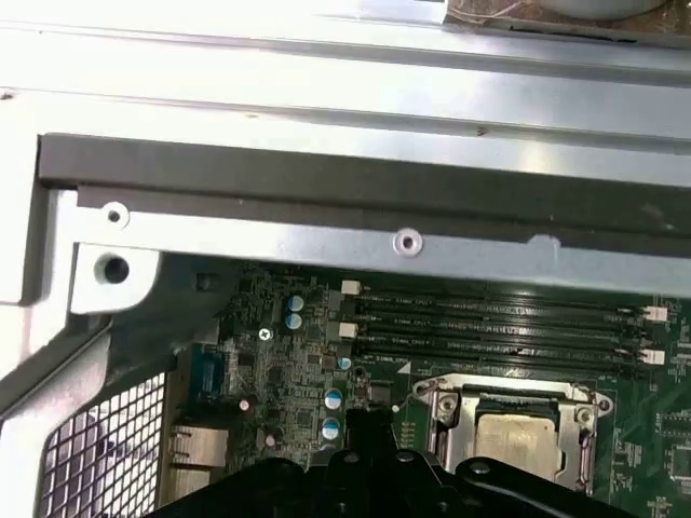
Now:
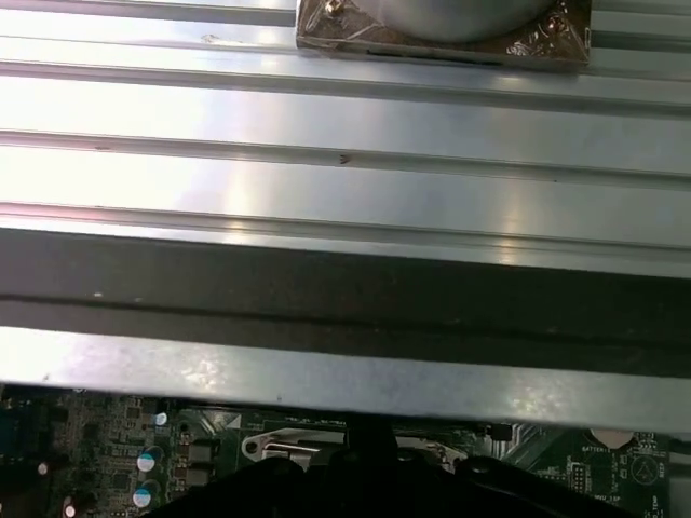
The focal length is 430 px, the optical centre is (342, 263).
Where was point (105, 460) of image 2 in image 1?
[289, 400]
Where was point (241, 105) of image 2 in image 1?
[391, 77]
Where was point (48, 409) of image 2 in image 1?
[236, 355]
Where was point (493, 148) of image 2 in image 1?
[626, 123]
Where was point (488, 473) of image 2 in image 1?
on the gripper
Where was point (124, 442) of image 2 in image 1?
[306, 385]
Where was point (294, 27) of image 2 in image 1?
[444, 3]
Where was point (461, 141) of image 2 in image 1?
[596, 116]
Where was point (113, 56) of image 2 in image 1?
[268, 27]
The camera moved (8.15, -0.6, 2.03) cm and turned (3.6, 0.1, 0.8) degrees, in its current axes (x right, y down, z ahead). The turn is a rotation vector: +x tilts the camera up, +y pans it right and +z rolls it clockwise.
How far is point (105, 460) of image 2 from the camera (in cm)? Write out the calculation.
In image 1: (289, 400)
Lens distortion: small
Without the rotation = (289, 400) rotated by (-3.6, -0.1, -0.8) degrees = (289, 431)
Disparity in x = 289 − 105 = 184 px
Pixels from centre = 289 − 342 = -53 px
Depth = (focal length × move right − pixels from centre × move ahead) / disparity = (430 × 8.15 − (-53) × 2.03) / 184 = (3504.5 − (-107.59)) / 184 = 3612.09 / 184 = 19.6 cm
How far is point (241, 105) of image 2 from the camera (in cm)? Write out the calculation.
In image 1: (391, 77)
Lens distortion: small
Without the rotation = (391, 77) rotated by (-3.6, -0.1, -0.8) degrees = (387, 108)
Disparity in x = 387 − 241 = 146 px
Pixels from centre = 387 − 342 = 45 px
Depth = (focal length × move right − pixels from centre × move ahead) / disparity = (430 × 8.15 − 45 × 2.03) / 146 = (3504.5 − 91.35) / 146 = 3413.15 / 146 = 23.4 cm
